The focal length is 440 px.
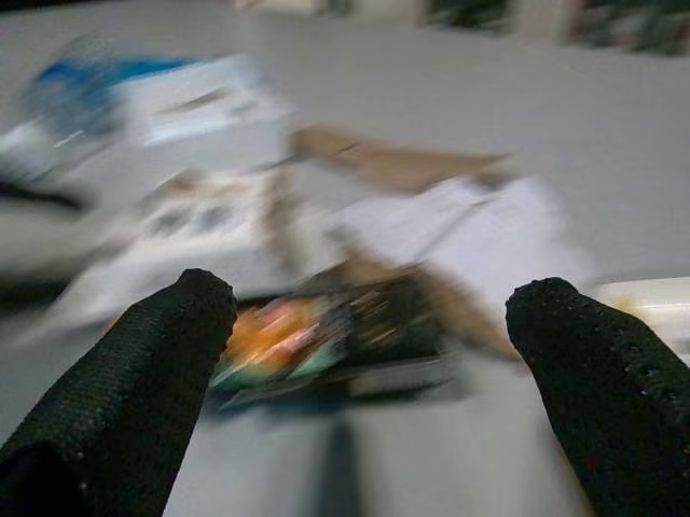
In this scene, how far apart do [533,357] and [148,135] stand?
25.4cm

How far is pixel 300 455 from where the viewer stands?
0.440 feet

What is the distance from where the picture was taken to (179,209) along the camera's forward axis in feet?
0.702

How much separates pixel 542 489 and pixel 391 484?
43 mm

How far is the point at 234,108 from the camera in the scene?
0.929 feet

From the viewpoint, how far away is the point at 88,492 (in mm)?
55

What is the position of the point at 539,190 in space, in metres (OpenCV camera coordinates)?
(0.116, -0.038, 0.257)

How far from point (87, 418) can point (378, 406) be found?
4.18 inches

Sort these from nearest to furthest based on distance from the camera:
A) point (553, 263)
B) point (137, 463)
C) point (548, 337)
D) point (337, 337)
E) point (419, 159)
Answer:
point (137, 463) < point (548, 337) < point (337, 337) < point (553, 263) < point (419, 159)

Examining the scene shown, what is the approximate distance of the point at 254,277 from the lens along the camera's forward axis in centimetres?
19.0

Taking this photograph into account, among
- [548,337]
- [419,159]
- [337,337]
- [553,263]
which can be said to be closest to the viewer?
[548,337]

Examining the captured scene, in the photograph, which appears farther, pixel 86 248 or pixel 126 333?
pixel 86 248

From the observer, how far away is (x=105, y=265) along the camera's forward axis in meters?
0.195

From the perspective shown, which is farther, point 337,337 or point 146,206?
point 146,206

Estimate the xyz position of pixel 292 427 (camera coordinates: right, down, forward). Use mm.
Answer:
(-16, 55, 141)

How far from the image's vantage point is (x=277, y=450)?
0.135m

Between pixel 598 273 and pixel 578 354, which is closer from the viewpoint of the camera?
pixel 578 354

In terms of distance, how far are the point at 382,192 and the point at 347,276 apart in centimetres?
8.2

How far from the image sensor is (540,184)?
0.262 meters

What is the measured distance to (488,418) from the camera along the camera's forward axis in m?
0.142

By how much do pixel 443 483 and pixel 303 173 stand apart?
0.639ft

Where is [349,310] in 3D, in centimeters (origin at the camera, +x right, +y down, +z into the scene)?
(0.2, 1.9, 15.0)

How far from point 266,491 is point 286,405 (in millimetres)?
29
